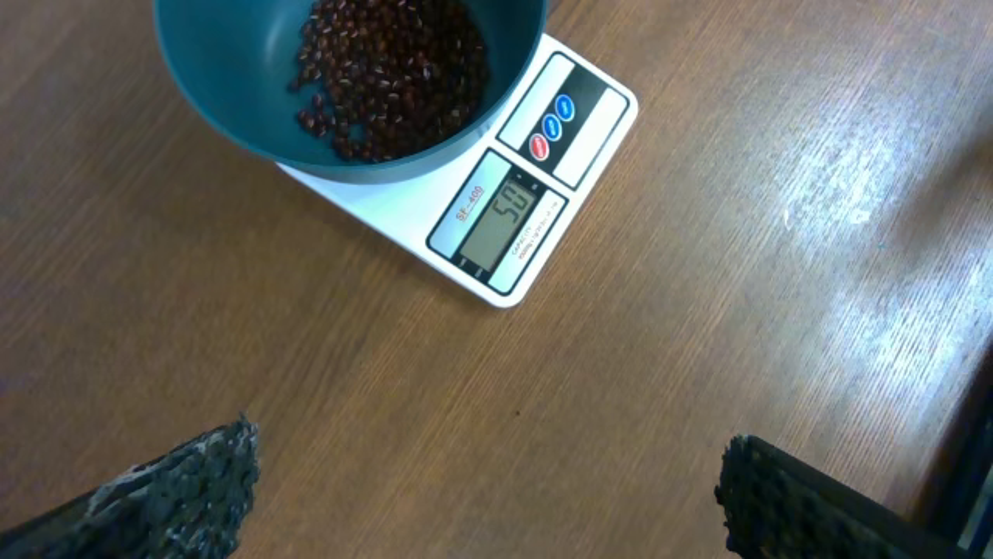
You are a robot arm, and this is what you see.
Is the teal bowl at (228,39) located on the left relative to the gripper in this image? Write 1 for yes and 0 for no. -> 1
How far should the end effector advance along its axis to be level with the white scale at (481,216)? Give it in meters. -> 0.201 m.
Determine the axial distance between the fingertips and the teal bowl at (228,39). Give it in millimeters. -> 207 mm.
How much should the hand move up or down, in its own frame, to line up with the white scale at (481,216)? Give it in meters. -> 0.021 m down.
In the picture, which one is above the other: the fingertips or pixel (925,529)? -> The fingertips.
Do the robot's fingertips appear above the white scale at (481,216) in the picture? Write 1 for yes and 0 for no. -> 0.
